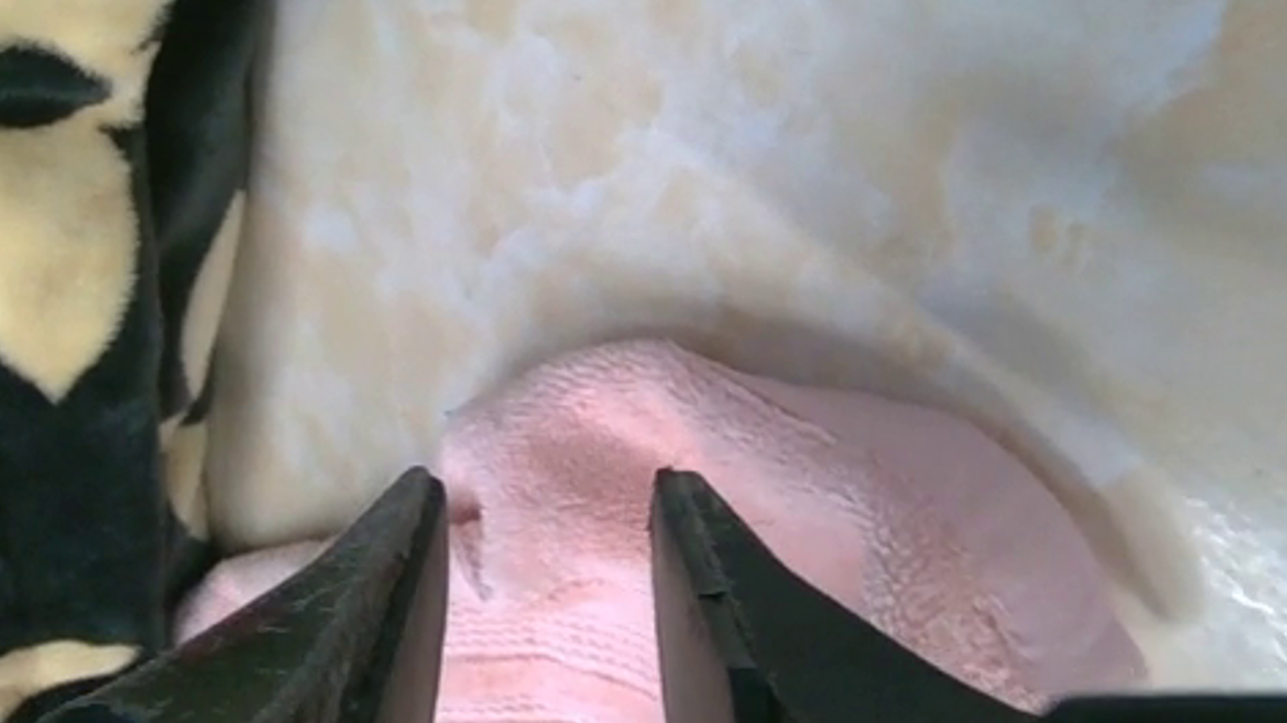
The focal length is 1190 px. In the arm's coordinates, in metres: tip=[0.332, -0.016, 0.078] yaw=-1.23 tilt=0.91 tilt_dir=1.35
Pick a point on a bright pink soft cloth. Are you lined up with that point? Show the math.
Bright pink soft cloth: pixel (913, 521)
Spot straight below the gripper: (854, 344)
Offset right in the image ≈ 0.026 m
Offset up in the image ≈ -0.010 m
Image right, in the arm's axes = (cos(yaw), sin(yaw)) = (cos(-1.23), sin(-1.23)) = (0.334, -0.942)
Image up, in the arm's axes = (-sin(yaw), cos(yaw)) = (0.942, 0.334)
Move = offset right × image right + offset up × image up = 0.026 × (0.334, -0.942) + (-0.010) × (0.942, 0.334) = (-0.001, -0.028) m
New position = tip + move = (0.332, -0.016) + (-0.001, -0.028) = (0.331, -0.044) m
Distance to move = √((-0.001)² + (-0.028)²) = 0.028 m
Lined up (within 0.02 m)? 0.028 ≥ 0.02, so no
